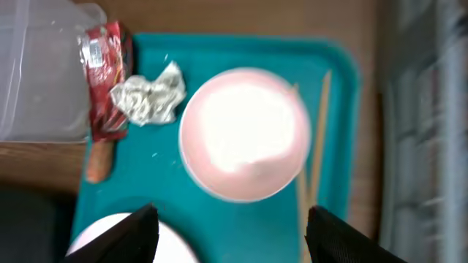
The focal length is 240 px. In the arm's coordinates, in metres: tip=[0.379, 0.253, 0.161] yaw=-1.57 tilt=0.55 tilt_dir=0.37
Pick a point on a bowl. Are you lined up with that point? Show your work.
Bowl: at (244, 131)
Spot straight below the gripper: (262, 178)
Error right in the image: about -0.020 m
Error up in the image: about 0.046 m
Image right, in the arm's axes = (cos(yaw), sin(yaw)) = (cos(-1.57), sin(-1.57)) = (0.001, -1.000)
Image up, in the arm's axes = (-sin(yaw), cos(yaw)) = (1.000, 0.001)
Move = error right * image right + error up * image up = -0.020 * (0.001, -1.000) + 0.046 * (1.000, 0.001) = (0.046, 0.020) m
New position = tip + move = (0.379, 0.253) + (0.046, 0.020) = (0.425, 0.273) m
Distance to move = sqrt(0.046^2 + 0.020^2) = 0.050 m
Lined up (within 0.02 m)? 0.050 >= 0.02, so no
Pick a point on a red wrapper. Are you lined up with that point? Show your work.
Red wrapper: at (106, 41)
Spot straight below the gripper: (262, 178)
Error right in the image: about -0.176 m
Error up in the image: about 0.150 m
Image right, in the arm's axes = (cos(yaw), sin(yaw)) = (cos(-1.57), sin(-1.57)) = (0.001, -1.000)
Image up, in the arm's axes = (-sin(yaw), cos(yaw)) = (1.000, 0.001)
Move = error right * image right + error up * image up = -0.176 * (0.001, -1.000) + 0.150 * (1.000, 0.001) = (0.150, 0.176) m
New position = tip + move = (0.379, 0.253) + (0.150, 0.176) = (0.529, 0.429) m
Distance to move = sqrt(0.150^2 + 0.176^2) = 0.231 m
Lined up (within 0.02 m)? 0.231 >= 0.02, so no
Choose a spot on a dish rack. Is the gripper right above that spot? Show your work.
Dish rack: at (423, 39)
Spot straight below the gripper: (262, 178)
Error right in the image: about 0.113 m
Error up in the image: about 0.102 m
Image right, in the arm's axes = (cos(yaw), sin(yaw)) = (cos(-1.57), sin(-1.57)) = (0.001, -1.000)
Image up, in the arm's axes = (-sin(yaw), cos(yaw)) = (1.000, 0.001)
Move = error right * image right + error up * image up = 0.113 * (0.001, -1.000) + 0.102 * (1.000, 0.001) = (0.102, -0.113) m
New position = tip + move = (0.379, 0.253) + (0.102, -0.113) = (0.481, 0.140) m
Distance to move = sqrt(0.102^2 + (-0.113)^2) = 0.152 m
Lined up (within 0.02 m)? 0.152 >= 0.02, so no
